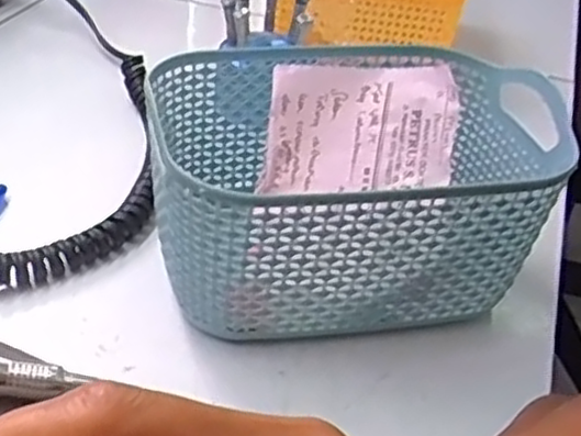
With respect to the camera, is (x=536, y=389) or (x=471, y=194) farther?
(x=536, y=389)

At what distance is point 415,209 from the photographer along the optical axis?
0.30 meters

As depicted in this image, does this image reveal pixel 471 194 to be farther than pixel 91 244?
No

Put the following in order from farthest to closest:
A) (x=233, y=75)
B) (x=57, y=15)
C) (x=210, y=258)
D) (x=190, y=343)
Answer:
1. (x=57, y=15)
2. (x=233, y=75)
3. (x=190, y=343)
4. (x=210, y=258)

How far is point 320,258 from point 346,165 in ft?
0.19

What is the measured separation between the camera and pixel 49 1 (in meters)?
0.57

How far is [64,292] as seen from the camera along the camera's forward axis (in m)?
0.35

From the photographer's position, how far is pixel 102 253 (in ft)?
1.19

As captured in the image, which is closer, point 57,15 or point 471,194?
point 471,194

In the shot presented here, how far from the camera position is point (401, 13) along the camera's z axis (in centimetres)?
52.9

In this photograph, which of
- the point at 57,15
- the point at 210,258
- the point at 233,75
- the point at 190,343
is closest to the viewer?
the point at 210,258

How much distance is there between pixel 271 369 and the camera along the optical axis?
1.064ft

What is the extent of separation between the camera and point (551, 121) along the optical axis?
345mm

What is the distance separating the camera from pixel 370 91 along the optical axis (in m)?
0.34

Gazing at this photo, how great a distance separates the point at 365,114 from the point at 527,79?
76mm

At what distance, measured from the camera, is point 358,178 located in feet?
1.12

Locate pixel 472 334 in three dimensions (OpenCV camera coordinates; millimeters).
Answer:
(78, 50, 358)

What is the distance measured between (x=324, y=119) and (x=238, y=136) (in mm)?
57

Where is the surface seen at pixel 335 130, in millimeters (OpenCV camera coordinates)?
(19, -39, 351)

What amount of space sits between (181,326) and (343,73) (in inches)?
5.13

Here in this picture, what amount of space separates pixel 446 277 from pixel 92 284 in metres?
0.15

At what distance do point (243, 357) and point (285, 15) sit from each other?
0.28m

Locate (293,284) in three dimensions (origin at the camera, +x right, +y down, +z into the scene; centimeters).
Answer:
(0.1, 2.6, 30.9)
